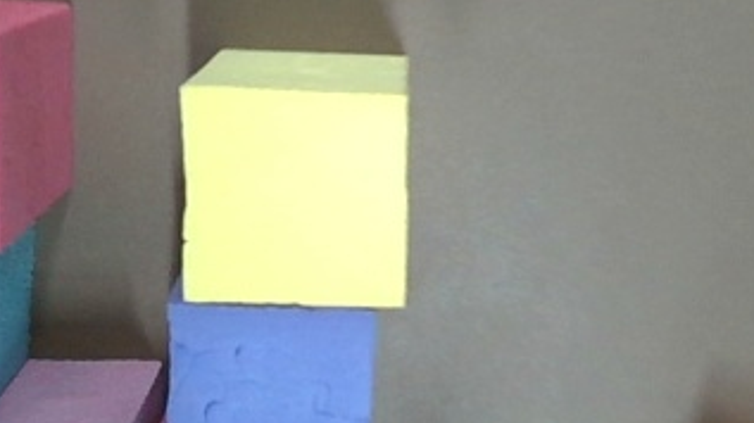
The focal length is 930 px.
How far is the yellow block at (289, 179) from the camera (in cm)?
22.9
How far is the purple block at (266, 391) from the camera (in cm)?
26.5
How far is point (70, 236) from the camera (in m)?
0.303
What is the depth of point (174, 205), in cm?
30.4
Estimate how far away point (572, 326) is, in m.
0.326
